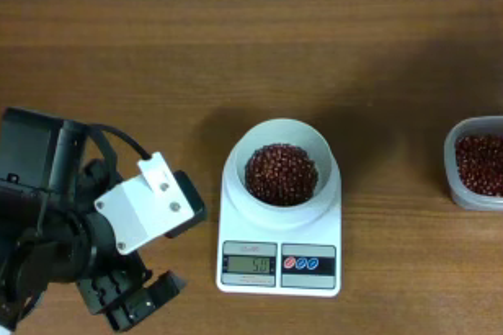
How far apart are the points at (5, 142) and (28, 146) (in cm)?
1.6
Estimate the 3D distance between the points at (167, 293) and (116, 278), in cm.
4.3
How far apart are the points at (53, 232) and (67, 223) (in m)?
0.02
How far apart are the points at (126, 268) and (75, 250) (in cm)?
5.6
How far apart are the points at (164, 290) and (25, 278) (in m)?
0.17
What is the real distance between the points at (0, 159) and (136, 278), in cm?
15.2
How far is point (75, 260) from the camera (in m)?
0.56
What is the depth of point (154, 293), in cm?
61.7
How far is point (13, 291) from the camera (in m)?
0.46
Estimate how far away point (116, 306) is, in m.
0.63
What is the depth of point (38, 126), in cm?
49.8
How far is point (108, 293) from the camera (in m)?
0.61
